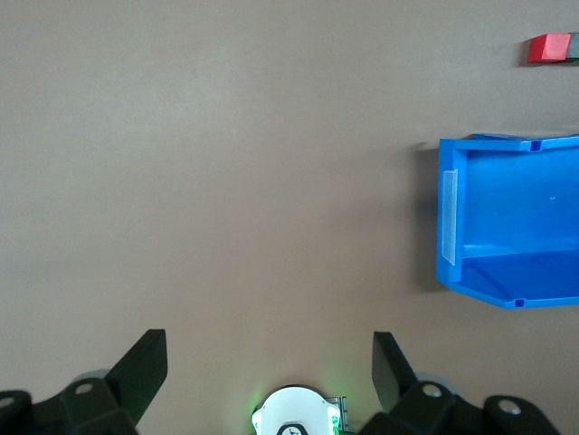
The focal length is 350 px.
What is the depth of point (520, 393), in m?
0.702
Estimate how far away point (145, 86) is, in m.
0.560
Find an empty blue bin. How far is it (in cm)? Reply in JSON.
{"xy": [448, 227], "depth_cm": 56.9}
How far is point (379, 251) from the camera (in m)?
0.628
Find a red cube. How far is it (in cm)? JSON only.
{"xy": [548, 48], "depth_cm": 50.5}
